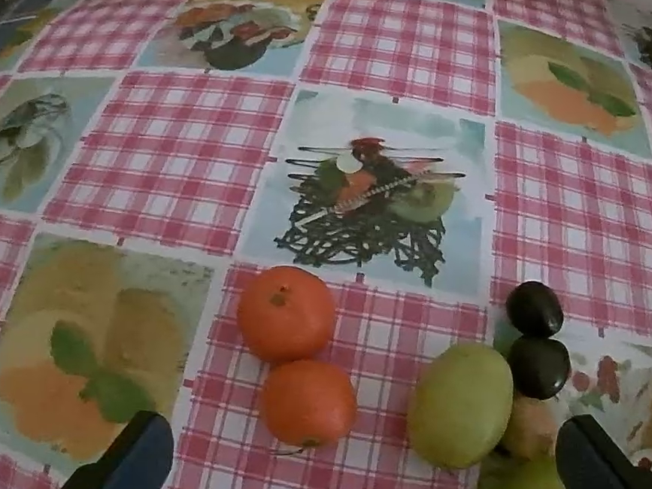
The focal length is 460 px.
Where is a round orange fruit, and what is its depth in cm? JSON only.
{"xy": [287, 308], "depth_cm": 17.4}
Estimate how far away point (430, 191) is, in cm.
23.9
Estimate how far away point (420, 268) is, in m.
0.220
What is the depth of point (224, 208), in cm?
22.9
